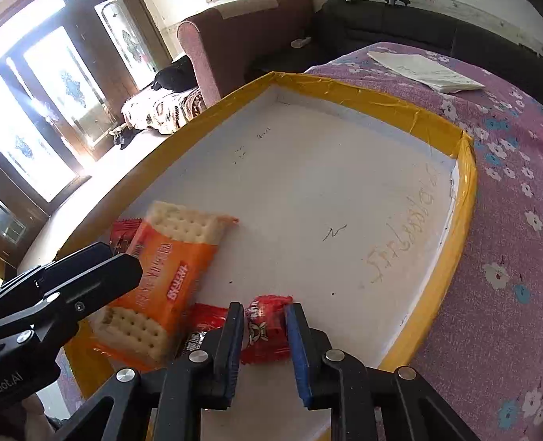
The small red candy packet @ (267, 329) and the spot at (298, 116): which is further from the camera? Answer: The spot at (298, 116).
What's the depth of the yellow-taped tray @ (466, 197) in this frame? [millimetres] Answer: 113 mm.
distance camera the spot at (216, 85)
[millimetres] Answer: 1079 mm.
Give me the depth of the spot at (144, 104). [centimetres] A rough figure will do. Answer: 169 cm.
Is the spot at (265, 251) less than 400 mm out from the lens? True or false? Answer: True.
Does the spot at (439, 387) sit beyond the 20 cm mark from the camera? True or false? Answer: False.
